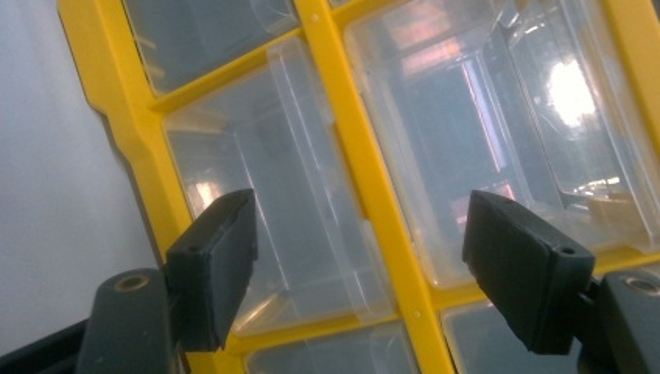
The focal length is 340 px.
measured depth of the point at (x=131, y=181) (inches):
6.6
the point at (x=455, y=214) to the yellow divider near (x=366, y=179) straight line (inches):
1.5
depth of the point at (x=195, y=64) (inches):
6.2
